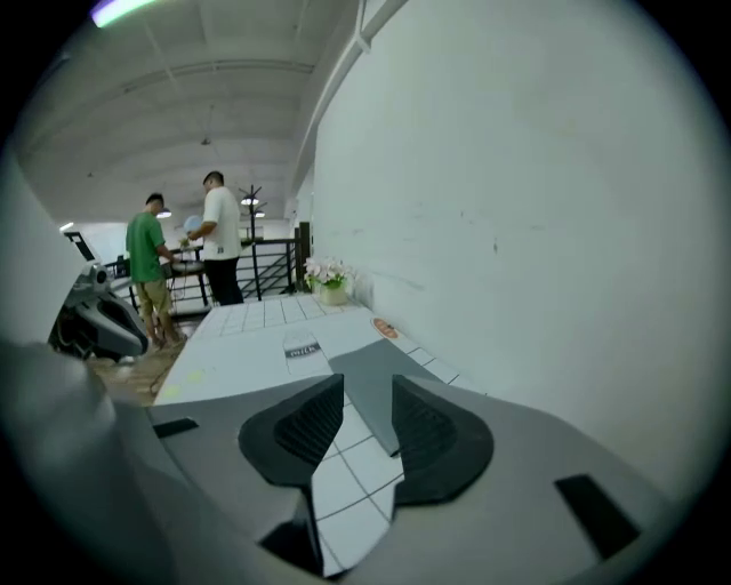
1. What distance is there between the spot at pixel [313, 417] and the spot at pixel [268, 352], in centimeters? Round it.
39 centimeters or so.
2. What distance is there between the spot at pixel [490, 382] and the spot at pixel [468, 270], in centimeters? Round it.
22 centimeters or so.
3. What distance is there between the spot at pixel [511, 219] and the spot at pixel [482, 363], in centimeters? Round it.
27 centimeters or so.
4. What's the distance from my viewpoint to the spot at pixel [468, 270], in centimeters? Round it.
Close to 31 centimeters.
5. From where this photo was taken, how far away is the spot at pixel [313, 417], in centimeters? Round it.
Roughly 7 centimeters.
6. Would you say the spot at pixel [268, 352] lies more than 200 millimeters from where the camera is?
Yes.
